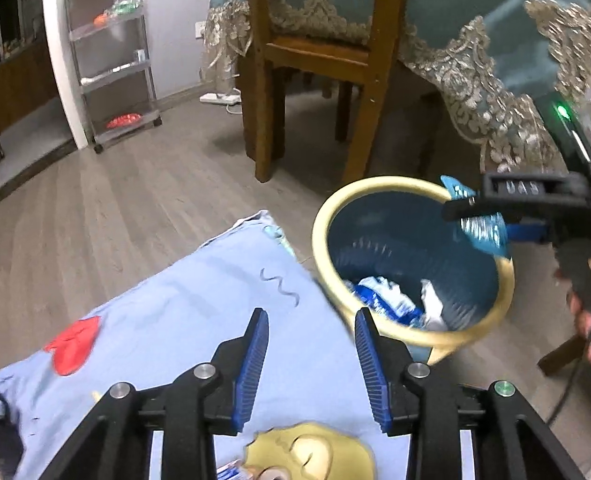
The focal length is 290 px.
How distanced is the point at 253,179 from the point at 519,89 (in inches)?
28.09

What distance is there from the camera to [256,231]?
367 mm

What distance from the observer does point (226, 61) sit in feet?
2.15

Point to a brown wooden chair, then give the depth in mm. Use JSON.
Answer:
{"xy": [316, 58], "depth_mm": 464}

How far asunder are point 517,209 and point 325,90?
1.43 metres

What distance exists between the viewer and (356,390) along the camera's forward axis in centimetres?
22.7

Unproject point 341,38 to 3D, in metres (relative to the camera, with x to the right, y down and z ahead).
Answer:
(0.082, -0.389, 0.453)

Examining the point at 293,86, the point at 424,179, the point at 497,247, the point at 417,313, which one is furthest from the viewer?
the point at 293,86

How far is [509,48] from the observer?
0.743 ft

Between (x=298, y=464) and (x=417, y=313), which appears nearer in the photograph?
(x=298, y=464)

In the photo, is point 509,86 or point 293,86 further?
point 293,86

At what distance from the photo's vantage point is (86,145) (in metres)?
1.08

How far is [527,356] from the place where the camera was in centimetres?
43.9

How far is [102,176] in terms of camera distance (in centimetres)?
88.4

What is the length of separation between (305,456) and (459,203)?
239 millimetres

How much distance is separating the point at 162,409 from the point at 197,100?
1565 mm

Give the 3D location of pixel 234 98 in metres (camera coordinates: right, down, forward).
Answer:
(-0.302, -0.682, 1.252)

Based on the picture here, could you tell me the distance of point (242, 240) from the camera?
13.66 inches
